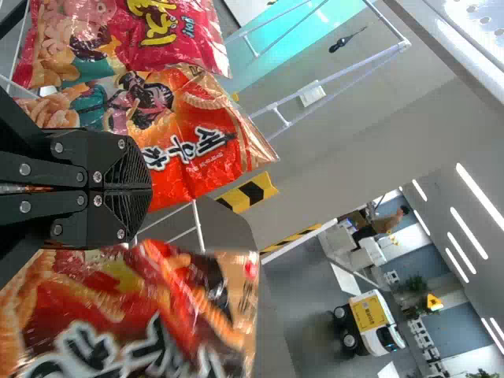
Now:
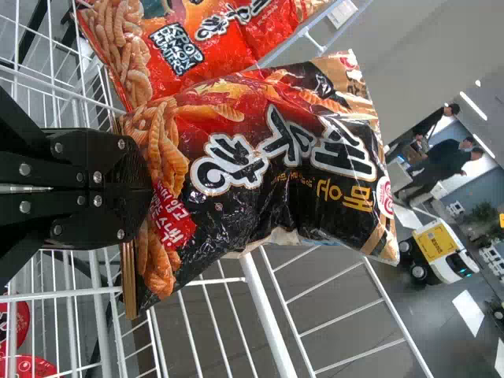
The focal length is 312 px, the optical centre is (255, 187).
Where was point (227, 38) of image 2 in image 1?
[164, 177]
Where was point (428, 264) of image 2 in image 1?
[359, 334]
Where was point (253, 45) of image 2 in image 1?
[190, 186]
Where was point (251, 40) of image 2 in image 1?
[189, 181]
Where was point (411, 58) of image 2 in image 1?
[366, 148]
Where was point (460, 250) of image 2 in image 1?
[390, 325]
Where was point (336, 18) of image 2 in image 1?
[306, 98]
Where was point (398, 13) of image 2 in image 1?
[360, 107]
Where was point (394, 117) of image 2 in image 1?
[344, 195]
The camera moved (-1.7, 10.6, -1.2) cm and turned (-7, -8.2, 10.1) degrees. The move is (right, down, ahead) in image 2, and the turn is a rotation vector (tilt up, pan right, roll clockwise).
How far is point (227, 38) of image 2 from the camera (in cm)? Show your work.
In image 1: (164, 177)
Lens distortion: small
With the camera's turn undone = (164, 177) rotated by (7, 8.2, -10.1) degrees = (206, 152)
Shift in y = 152 - 38 = 114 px
Pixels from centre = 152 - 187 = -35 px
Depth = (focal length × move down - pixels from centre × move ahead) / shift = (312 × 10.6 - (-35) × (-1.2)) / 114 = (3307.2 - 42) / 114 = 3265.2 / 114 = 28.6 cm
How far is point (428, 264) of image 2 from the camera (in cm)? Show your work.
In image 1: (359, 334)
Lens distortion: small
With the camera's turn undone = (359, 334) rotated by (7, 8.2, -10.1) degrees = (427, 273)
Shift in y = 273 - 264 = 9 px, too small to triangulate
Depth ≈ 369.9 cm
